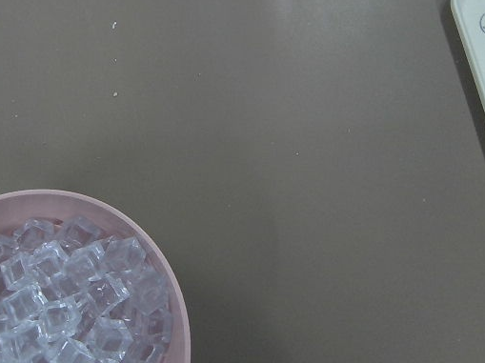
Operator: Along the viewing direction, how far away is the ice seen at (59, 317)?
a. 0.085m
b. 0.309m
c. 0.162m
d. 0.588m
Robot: b
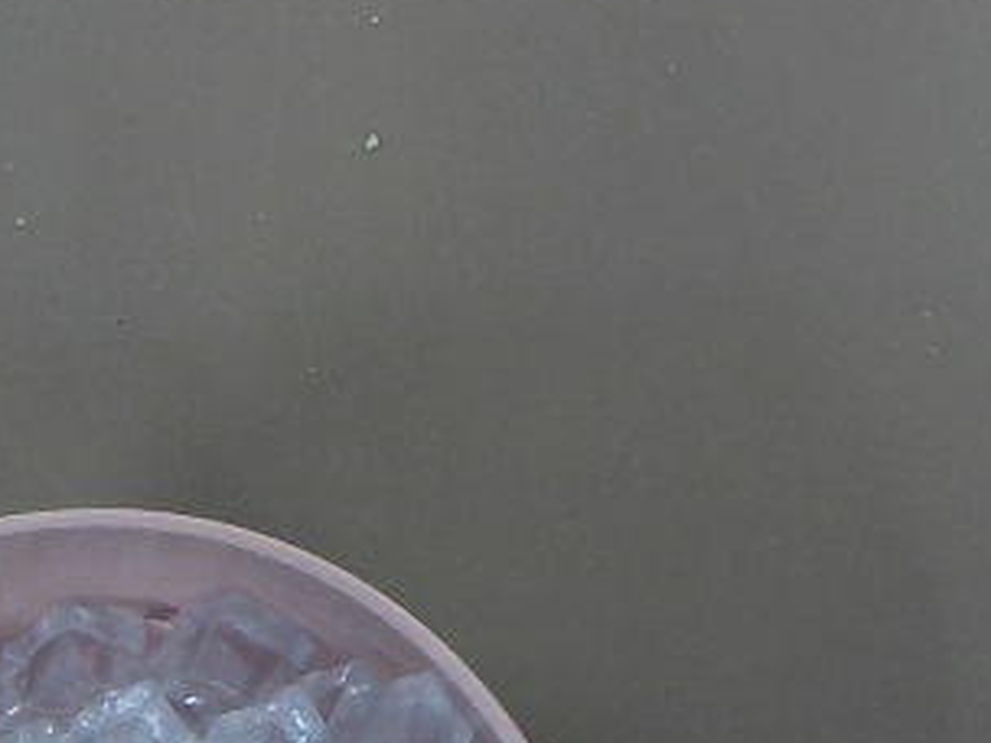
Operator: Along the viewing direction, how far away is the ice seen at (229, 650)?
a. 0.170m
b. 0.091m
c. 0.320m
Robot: c
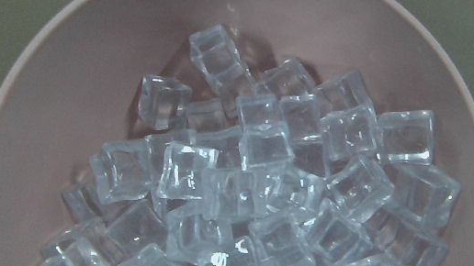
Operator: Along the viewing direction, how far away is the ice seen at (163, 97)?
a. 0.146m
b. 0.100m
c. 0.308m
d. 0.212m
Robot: d
